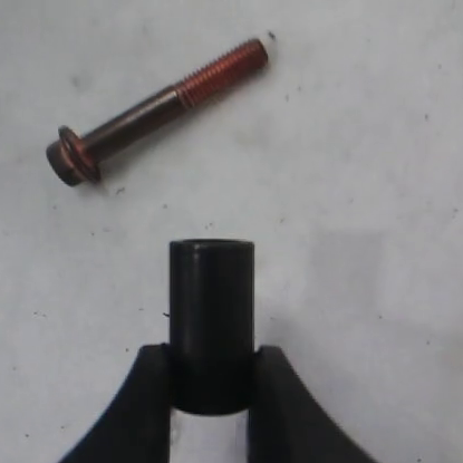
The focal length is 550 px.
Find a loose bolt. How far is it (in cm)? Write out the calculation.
Position in the image: (157, 112)
Opposite edges: (52, 167), (265, 67)
Apparent span = √((265 - 52)² + (167 - 67)²) = 235 px
Real span ≈ 7.3 cm
Distance from the camera = focal length × real span / apparent span = 550 × 7.3 / 235 = 17.1 cm
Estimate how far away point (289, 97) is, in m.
0.17
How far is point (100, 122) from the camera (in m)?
0.18
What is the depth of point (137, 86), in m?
0.18
